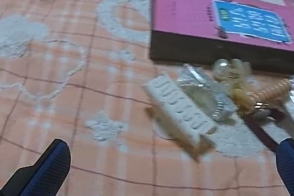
Query: Determine the physical width of the white hair clip at (181,110).
(A) 0.031m (B) 0.055m
Result: (A) 0.031m
Query: What distance separates the shallow dark box at (238,55) from the camera?
(A) 0.146m (B) 0.567m (C) 0.288m
Result: (C) 0.288m
Query: What's the depth to the white hair clip at (181,110)?
(A) 0.646m (B) 1.111m (C) 0.376m (D) 0.219m
Result: (D) 0.219m
Query: Between the shallow dark box at (238,55) and the white hair clip at (181,110), what's the distance?
(A) 0.039m (B) 0.055m (C) 0.079m (D) 0.112m
Result: (D) 0.112m
